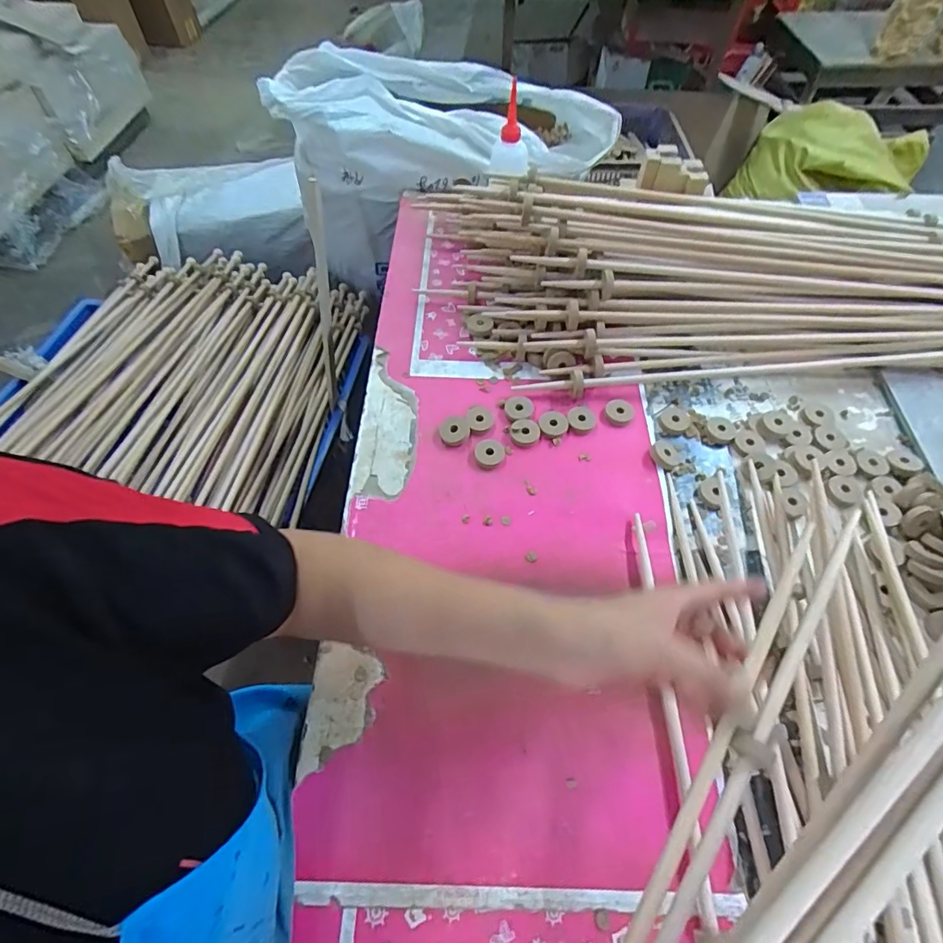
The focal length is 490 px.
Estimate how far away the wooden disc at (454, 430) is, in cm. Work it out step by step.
Edges: (438, 431), (470, 431)
Real size ≈ 3.8 cm
Apparent size = 470 - 438 = 32 px
Depth = focal length * real size / apparent size = 490 * 3.8 / 32 = 58.2 cm
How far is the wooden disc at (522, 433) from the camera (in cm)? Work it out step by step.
Edges: (508, 432), (540, 432)
Real size ≈ 3.8 cm
Apparent size = 540 - 508 = 32 px
Depth = focal length * real size / apparent size = 490 * 3.8 / 32 = 58.2 cm
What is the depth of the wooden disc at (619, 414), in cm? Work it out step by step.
Edges: (603, 412), (634, 412)
Real size ≈ 3.8 cm
Apparent size = 634 - 603 = 31 px
Depth = focal length * real size / apparent size = 490 * 3.8 / 31 = 60.1 cm
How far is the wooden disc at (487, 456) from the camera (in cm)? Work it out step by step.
Edges: (473, 454), (505, 454)
Real size ≈ 3.7 cm
Apparent size = 505 - 473 = 32 px
Depth = focal length * real size / apparent size = 490 * 3.7 / 32 = 56.7 cm
